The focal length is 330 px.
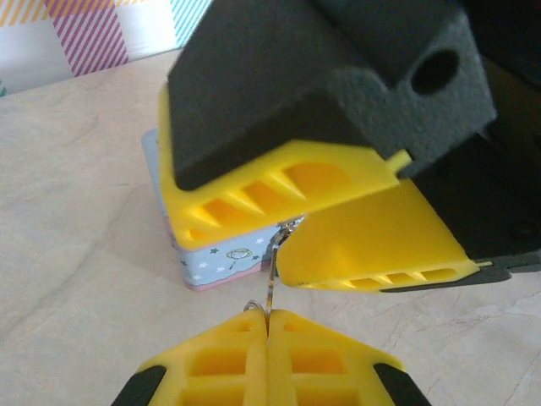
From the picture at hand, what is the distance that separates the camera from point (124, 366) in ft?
0.756

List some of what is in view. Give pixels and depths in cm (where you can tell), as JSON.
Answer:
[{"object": "key", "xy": [270, 283]}, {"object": "pale-blue tin", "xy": [215, 262], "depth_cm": 24.9}]

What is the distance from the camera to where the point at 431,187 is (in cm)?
9.9

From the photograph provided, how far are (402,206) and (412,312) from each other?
8.03 inches

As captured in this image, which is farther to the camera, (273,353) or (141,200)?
(141,200)

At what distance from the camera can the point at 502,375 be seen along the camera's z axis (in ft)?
0.787

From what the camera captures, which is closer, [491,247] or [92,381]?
[491,247]

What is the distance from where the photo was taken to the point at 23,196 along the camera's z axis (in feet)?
1.080

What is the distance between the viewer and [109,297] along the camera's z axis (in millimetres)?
264

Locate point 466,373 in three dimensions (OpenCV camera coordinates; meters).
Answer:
(0.146, 0.123, 0.239)

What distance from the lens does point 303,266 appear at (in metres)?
0.117

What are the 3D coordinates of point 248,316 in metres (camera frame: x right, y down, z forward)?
(-0.005, 0.029, 0.085)

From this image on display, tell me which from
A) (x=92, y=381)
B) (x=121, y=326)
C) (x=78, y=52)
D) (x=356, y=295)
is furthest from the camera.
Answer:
(x=78, y=52)

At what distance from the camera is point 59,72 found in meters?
0.478

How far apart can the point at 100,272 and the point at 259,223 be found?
0.257m

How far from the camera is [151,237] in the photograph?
1.001 feet

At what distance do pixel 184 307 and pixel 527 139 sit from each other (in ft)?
0.820

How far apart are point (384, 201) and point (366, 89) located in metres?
0.075
